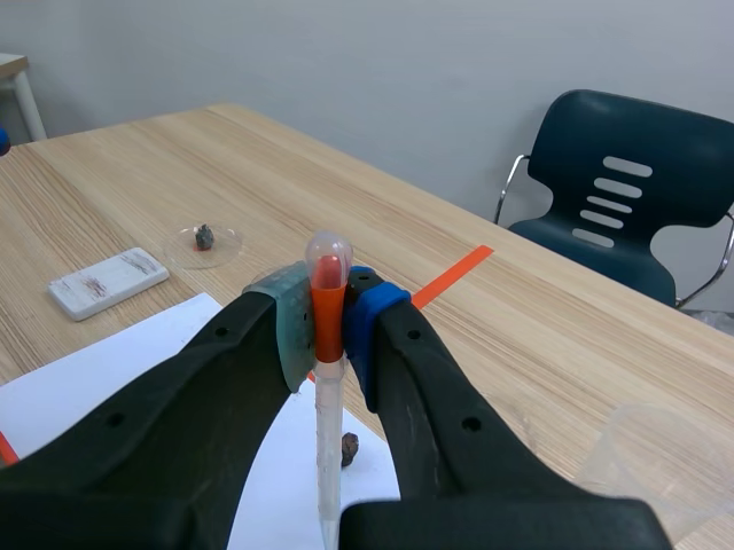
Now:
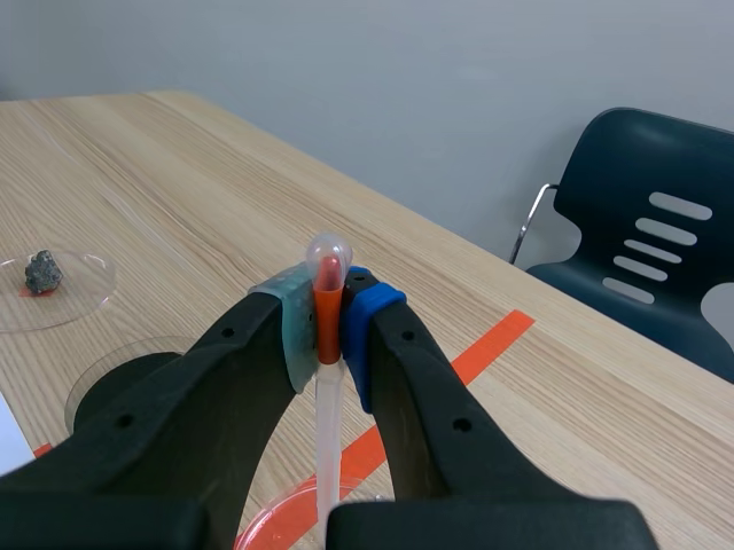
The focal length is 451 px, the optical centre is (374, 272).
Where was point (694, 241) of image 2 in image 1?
[640, 194]
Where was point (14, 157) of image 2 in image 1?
[144, 167]
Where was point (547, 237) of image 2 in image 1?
[526, 198]
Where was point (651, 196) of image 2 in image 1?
[604, 159]
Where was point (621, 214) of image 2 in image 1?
[582, 176]
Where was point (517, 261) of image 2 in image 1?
[500, 220]
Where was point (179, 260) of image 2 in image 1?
[273, 227]
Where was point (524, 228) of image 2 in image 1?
[504, 192]
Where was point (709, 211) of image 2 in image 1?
[650, 169]
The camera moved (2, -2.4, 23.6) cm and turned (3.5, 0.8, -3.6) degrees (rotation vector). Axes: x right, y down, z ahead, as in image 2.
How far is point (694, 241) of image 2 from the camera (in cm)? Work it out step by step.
In image 1: (640, 194)
Lens distortion: small
Corrected for the turn = (640, 194) rotated by (-3.5, -0.8, 3.6) degrees = (633, 239)
Disparity in x = 633 - 694 = -61 px
Pixels from centre = 633 - 374 = 259 px
Depth = (focal length * move right - pixels from centre * move ahead) / disparity = (451 * 2 - 259 * 23.6) / (-61) = (902 - 6112.4) / (-61) = -5210.4 / (-61) = 85.4 cm
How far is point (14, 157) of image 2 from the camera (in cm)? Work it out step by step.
In image 1: (144, 167)
Lens distortion: small
Corrected for the turn = (144, 167) rotated by (-3.5, -0.8, 3.6) degrees = (145, 181)
Disparity in x = 145 - 14 = 131 px
Pixels from centre = 145 - 374 = -229 px
Depth = (focal length * move right - pixels from centre * move ahead) / disparity = (451 * 2 - (-229) * 23.6) / 131 = (902 - (-5404.4)) / 131 = 6306.4 / 131 = 48.1 cm
